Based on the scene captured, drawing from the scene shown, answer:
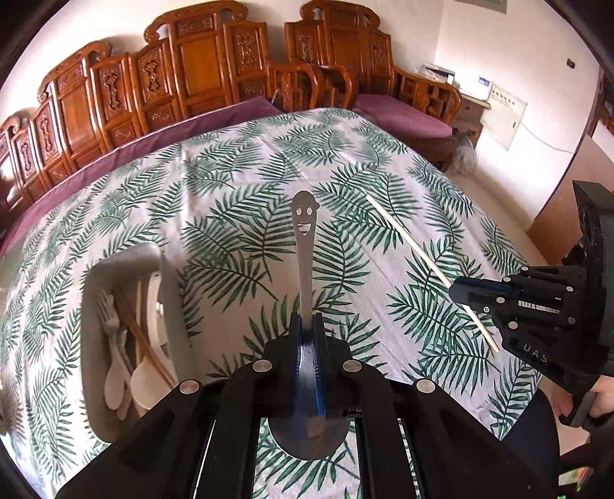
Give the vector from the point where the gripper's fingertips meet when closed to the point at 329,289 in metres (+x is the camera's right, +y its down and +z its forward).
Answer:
(0.026, -0.003, 0.131)

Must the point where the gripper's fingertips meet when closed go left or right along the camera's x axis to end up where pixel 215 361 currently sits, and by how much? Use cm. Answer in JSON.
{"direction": "left", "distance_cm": 9.1}

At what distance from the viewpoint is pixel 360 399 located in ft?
0.211

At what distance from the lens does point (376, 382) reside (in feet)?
0.230

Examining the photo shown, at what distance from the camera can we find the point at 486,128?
3.673 feet

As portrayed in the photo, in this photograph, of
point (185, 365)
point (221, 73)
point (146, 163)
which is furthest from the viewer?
point (221, 73)

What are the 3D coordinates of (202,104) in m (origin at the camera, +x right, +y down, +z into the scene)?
(-0.516, -0.775, 0.894)

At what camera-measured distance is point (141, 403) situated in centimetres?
15.1

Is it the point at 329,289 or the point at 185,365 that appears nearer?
the point at 185,365

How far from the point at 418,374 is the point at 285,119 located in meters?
0.617

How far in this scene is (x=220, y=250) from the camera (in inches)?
11.44

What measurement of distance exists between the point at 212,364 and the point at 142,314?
10.9 cm

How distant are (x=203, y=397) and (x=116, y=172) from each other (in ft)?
2.107

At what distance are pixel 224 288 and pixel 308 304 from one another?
161 mm

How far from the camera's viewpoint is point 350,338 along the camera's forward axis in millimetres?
229

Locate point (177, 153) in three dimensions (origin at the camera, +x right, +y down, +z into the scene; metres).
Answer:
(-0.302, -0.252, 0.450)

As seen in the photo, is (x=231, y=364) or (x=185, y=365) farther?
(x=231, y=364)

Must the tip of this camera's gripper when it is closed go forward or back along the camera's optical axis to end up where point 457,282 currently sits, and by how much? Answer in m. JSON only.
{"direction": "forward", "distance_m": 0.035}

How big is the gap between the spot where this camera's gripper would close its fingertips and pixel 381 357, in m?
0.131

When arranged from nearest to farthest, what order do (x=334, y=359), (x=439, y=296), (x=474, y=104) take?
(x=334, y=359), (x=439, y=296), (x=474, y=104)

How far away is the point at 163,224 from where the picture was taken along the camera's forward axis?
1.040 feet

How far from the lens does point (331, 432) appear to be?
9.2 centimetres

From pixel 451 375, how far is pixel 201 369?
26.3 centimetres

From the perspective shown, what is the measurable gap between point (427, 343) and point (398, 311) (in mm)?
51

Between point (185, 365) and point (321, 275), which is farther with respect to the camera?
point (321, 275)

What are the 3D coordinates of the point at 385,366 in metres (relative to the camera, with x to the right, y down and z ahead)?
(0.079, 0.105, 0.211)

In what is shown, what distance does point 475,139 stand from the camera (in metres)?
1.226
